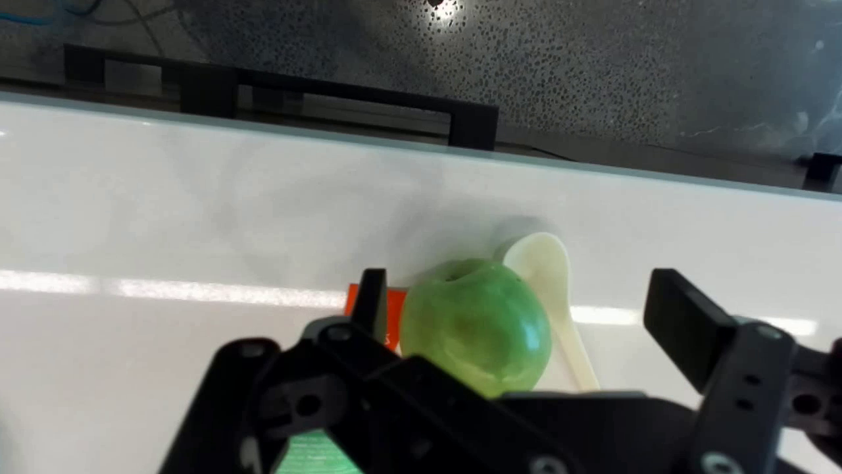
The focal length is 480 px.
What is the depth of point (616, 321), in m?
0.282
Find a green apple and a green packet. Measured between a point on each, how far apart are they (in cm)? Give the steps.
Green apple: at (475, 324), depth ≈ 19.9 cm
Green packet: at (314, 456), depth ≈ 25.0 cm
Difference in the image plane ≈ 11.0 cm
Depth difference = 25.0 − 19.9 = 5.1 cm
Distance = √(difference in the image plane² + depth difference²) = √(11.0² + 5.1²) = 12.1 cm
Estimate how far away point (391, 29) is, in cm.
100.3
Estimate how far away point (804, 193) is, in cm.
28.2
